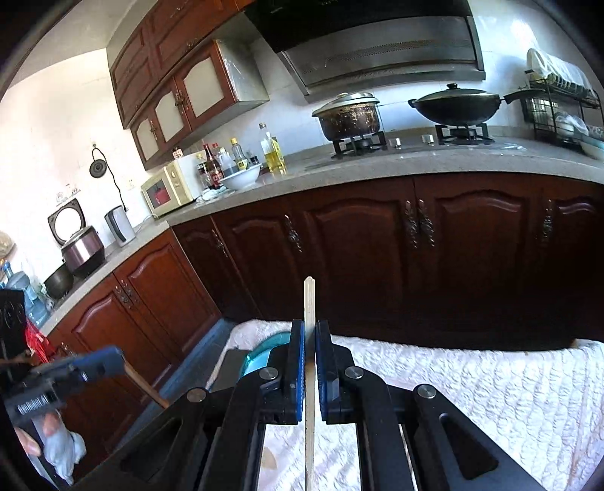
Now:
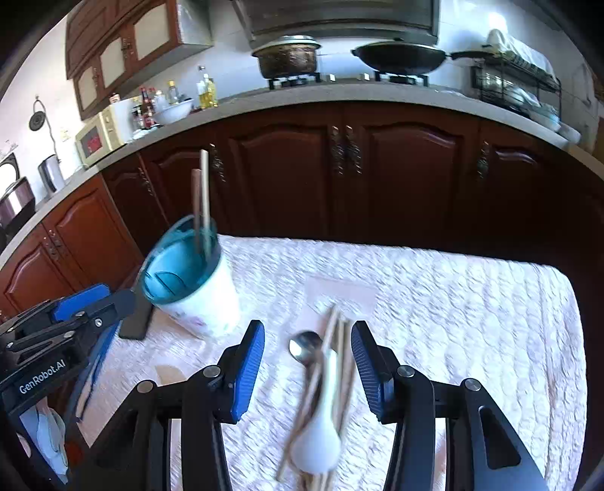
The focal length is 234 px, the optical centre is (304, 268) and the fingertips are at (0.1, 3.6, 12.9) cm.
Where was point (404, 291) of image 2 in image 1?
[467, 393]
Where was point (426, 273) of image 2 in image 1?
[487, 377]
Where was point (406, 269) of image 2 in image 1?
[471, 374]
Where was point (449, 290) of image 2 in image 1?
[505, 390]
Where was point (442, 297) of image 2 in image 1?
[498, 396]
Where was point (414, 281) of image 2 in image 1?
[477, 385]
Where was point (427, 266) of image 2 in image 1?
[490, 370]
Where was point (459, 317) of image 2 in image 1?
[510, 413]
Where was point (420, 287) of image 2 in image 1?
[481, 390]
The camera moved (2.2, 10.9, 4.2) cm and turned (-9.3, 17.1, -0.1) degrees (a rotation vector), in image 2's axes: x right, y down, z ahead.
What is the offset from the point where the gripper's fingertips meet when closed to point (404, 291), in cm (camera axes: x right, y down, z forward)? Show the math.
Match in image 1: (467, 393)
Lens distortion: too large to triangulate
Estimated depth ~ 29.1 cm
Right of the camera ~ 13.4 cm
Down from the camera ~ 3.0 cm
Offset = (right, down, depth) - fingertips = (13.4, 3.0, 29.1) - (0.1, 3.6, 12.9) = (13.3, -0.6, 16.2) cm
Between the fingers? no
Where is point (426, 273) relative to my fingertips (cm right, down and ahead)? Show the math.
Match in image 1: (487, 377)
Lens distortion: too large to triangulate
Estimated depth ~ 28.7 cm
Right of the camera ~ 16.6 cm
Down from the camera ~ 0.7 cm
Offset = (right, down, depth) - fingertips = (16.6, 0.7, 28.7) - (0.1, 3.6, 12.9) = (16.5, -2.9, 15.8) cm
Between the fingers? no
